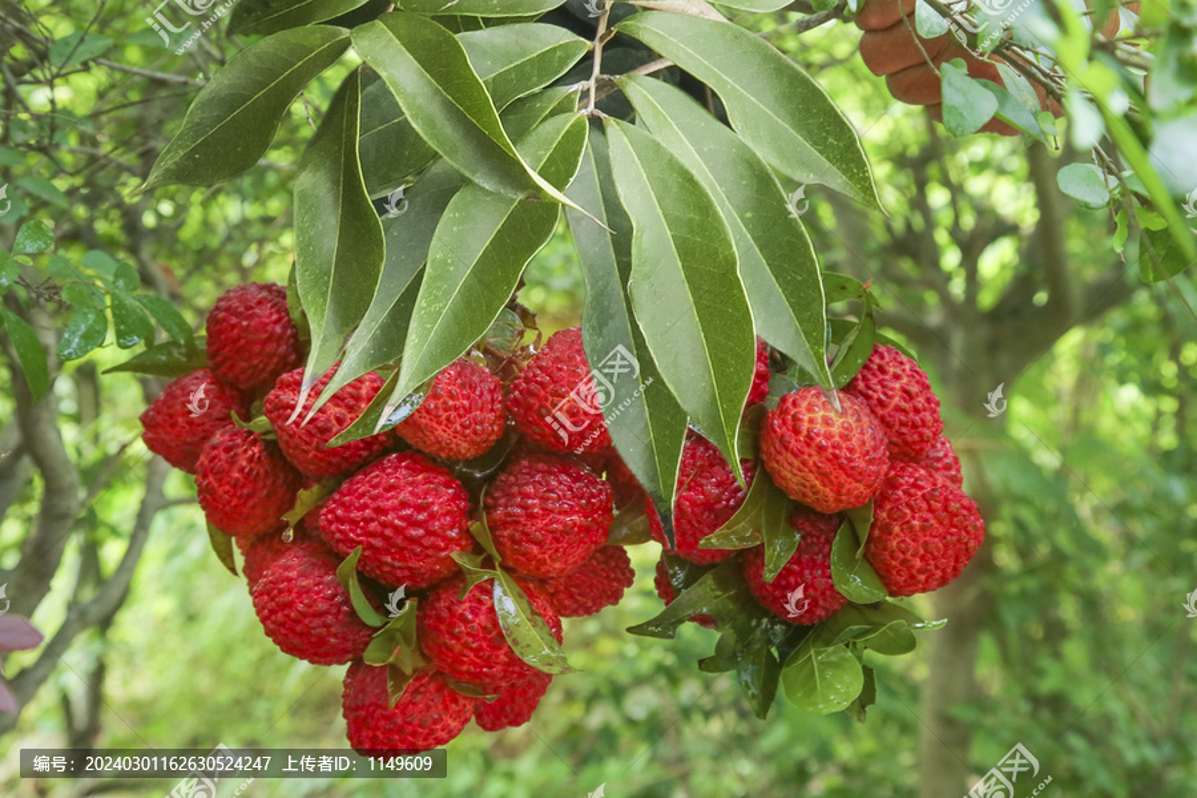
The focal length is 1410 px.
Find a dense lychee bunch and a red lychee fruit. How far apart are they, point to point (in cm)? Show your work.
Dense lychee bunch: pixel (528, 510), depth ~ 32.2 cm
Red lychee fruit: pixel (400, 520), depth ~ 31.6 cm
Offset in the image plane ~ 2.8 cm
Depth offset = 32.2 - 31.6 = 0.6 cm
Straight-line distance = sqrt(offset in the image plane**2 + depth offset**2) = sqrt(2.8**2 + 0.6**2) = 2.9 cm
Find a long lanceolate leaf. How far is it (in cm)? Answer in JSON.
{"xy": [613, 330], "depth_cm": 29.7}
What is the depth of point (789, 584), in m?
0.329
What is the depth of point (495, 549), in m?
0.329
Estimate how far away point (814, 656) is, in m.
0.332
